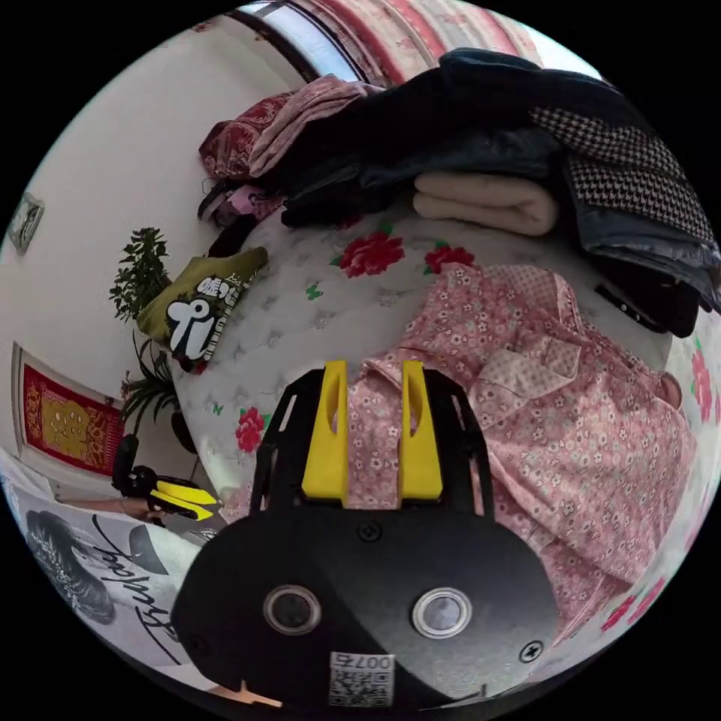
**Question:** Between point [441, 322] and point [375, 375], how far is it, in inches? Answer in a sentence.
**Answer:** Point [375, 375] and point [441, 322] sit about 3.9 inches from each other.

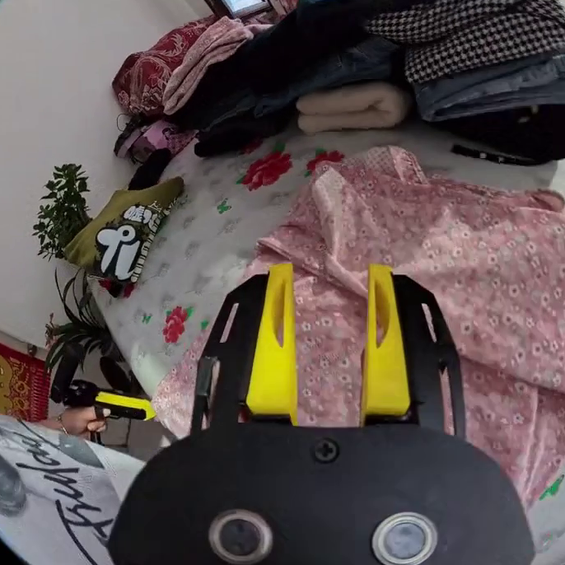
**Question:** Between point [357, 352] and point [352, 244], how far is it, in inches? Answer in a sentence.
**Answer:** Point [352, 244] and point [357, 352] sit about 5.4 inches from each other.

